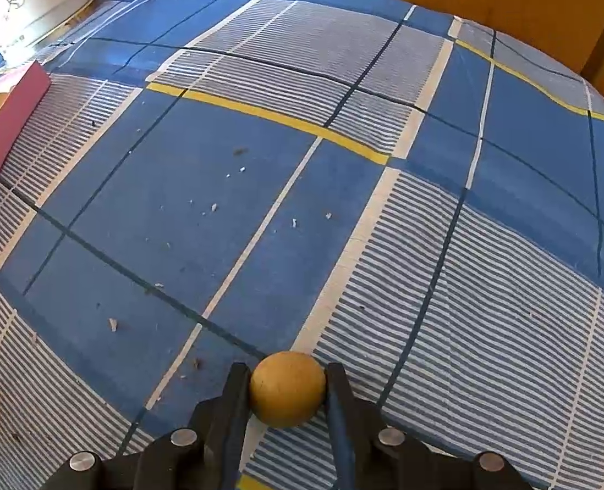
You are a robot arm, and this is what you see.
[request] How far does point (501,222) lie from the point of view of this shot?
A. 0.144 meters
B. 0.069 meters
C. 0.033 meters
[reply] A
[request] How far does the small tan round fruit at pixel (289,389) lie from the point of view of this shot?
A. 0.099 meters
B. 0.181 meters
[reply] A
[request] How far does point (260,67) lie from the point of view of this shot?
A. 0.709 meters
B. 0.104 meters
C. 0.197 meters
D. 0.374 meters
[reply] C
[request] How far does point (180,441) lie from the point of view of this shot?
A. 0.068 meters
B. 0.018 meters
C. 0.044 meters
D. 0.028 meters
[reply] A
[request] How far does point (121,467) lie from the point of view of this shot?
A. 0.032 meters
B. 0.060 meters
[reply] B
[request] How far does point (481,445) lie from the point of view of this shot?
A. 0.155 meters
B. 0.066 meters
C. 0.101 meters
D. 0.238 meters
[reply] C
